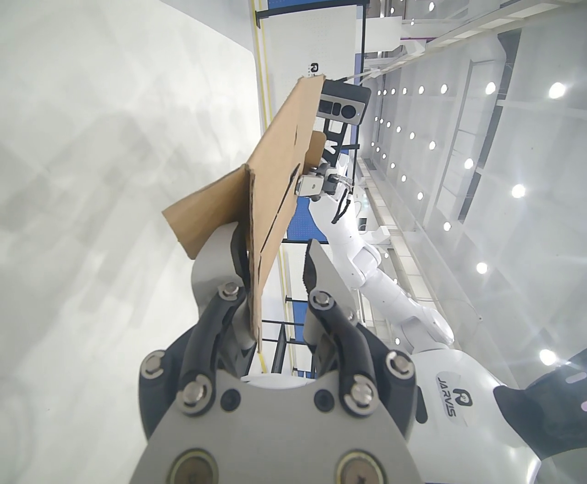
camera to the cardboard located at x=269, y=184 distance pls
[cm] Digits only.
12.6

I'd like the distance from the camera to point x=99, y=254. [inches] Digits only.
7.1

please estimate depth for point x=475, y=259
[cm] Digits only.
389.7

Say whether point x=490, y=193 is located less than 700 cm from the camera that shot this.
Yes.

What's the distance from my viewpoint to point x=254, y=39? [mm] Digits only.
2244

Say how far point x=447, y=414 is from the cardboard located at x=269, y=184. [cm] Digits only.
51.0

